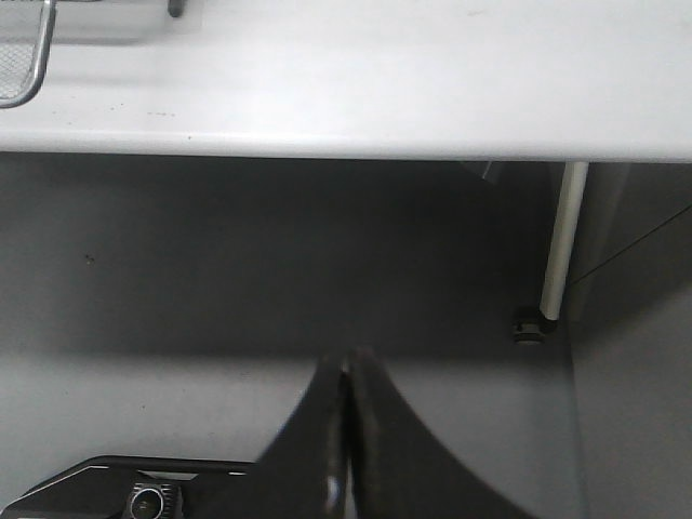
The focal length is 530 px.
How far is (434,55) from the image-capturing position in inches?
16.79

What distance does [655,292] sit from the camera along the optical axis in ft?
2.236

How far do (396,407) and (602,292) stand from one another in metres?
0.855

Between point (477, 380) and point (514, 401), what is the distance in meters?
0.077

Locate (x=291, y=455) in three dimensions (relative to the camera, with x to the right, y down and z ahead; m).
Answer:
(-0.007, 0.029, 0.074)

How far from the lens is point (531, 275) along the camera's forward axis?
110.8 cm

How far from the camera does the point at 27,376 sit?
105.2 cm

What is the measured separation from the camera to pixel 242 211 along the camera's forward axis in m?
1.162

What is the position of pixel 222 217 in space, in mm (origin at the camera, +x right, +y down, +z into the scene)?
(-262, -63, 1158)

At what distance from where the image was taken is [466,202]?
45.96 inches

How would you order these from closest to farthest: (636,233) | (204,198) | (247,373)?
1. (636,233)
2. (247,373)
3. (204,198)

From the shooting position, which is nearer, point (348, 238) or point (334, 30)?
point (334, 30)

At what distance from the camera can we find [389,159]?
0.414 m

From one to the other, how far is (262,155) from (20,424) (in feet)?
3.017

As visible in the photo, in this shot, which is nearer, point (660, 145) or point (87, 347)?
point (660, 145)

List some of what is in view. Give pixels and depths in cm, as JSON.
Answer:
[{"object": "table", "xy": [378, 97], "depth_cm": 41.3}]

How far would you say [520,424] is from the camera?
1.010 meters

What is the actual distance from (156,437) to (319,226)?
0.523m
